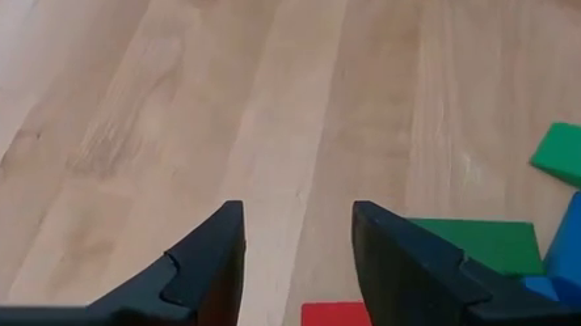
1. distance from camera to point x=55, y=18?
29.7 cm
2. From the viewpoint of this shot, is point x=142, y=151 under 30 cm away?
yes
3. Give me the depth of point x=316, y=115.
24.3 cm
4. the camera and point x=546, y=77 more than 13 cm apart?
yes
